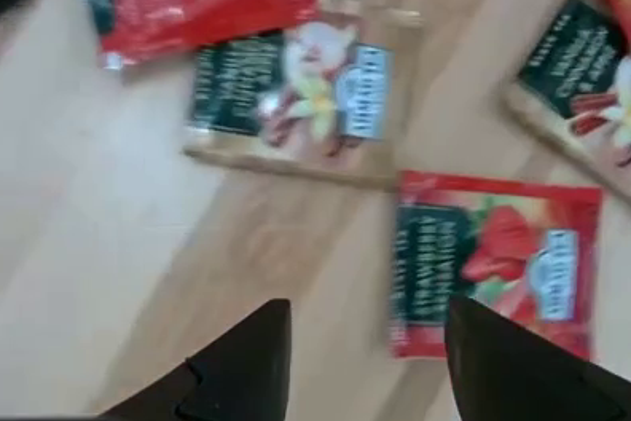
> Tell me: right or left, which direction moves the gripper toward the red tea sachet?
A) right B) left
A
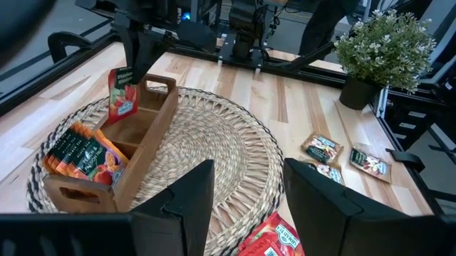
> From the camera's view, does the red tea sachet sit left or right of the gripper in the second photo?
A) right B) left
B
